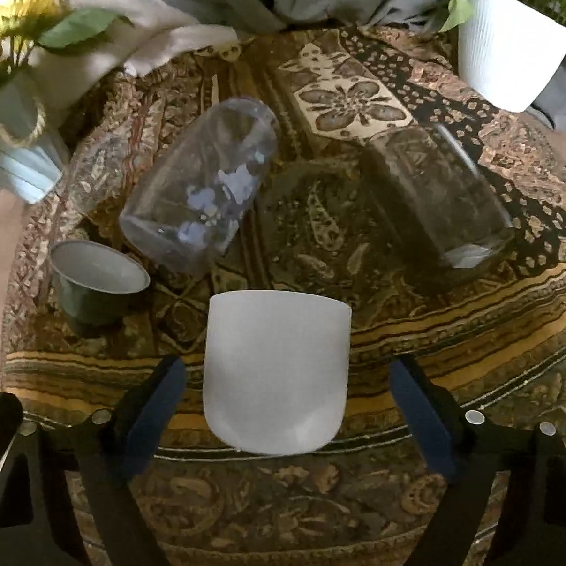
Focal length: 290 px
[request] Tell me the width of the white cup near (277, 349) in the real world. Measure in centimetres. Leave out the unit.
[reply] 6.0
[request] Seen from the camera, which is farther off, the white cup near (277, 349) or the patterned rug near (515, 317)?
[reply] patterned rug
